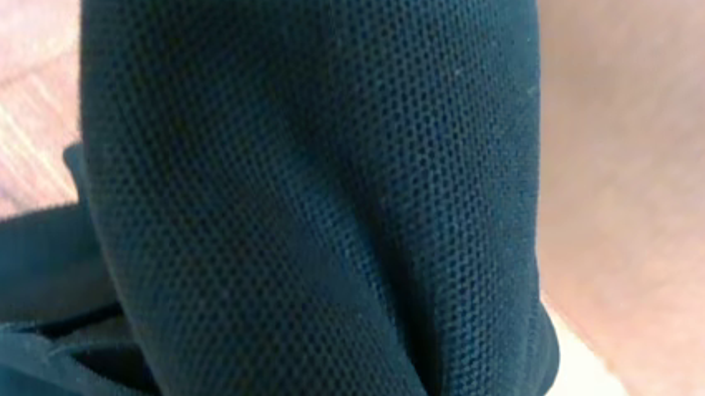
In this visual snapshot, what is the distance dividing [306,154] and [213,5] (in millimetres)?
25

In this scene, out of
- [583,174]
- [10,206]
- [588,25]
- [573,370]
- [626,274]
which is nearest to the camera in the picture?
[588,25]

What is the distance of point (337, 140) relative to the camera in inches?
3.27

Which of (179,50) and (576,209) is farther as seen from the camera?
(576,209)

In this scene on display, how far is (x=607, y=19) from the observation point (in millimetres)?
256

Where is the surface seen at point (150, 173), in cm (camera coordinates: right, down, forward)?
(-2.9, -0.3, 7.9)

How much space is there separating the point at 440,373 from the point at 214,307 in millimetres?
35

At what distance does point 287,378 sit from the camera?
0.070m

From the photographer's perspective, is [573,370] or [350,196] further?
[573,370]

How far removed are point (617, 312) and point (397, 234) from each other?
35.6 centimetres

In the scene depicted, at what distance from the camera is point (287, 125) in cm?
8.4

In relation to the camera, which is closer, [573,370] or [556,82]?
[556,82]

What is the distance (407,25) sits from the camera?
0.081 metres

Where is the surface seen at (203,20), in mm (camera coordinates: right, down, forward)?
(-21, -25, 80)

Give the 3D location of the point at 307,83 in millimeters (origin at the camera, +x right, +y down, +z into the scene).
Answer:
(-7, -17, 83)

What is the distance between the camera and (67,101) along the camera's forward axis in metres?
0.415

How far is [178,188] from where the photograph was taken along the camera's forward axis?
3.08 inches

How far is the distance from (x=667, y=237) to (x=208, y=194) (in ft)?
0.996

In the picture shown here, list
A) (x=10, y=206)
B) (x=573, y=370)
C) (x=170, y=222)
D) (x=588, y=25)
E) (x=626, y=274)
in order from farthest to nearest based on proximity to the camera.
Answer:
(x=573, y=370) → (x=10, y=206) → (x=626, y=274) → (x=588, y=25) → (x=170, y=222)

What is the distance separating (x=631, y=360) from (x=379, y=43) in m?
0.407

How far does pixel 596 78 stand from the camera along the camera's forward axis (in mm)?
279

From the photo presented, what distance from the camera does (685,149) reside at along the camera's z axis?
26.2 cm

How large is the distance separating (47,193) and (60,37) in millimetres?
117
